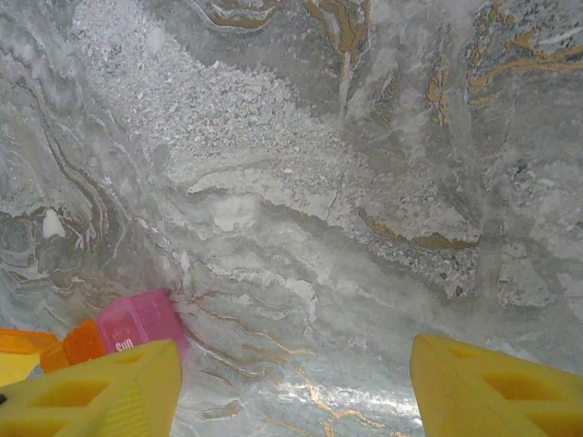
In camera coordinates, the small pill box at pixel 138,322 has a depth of 15.4 centimeters.
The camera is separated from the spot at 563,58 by 10.2 centimeters.
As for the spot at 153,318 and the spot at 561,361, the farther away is the spot at 153,318.
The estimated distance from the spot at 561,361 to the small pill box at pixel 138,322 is 15.4 centimeters.
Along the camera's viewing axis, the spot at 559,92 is 10.3 centimeters out.
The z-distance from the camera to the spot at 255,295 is 15.4 centimeters.
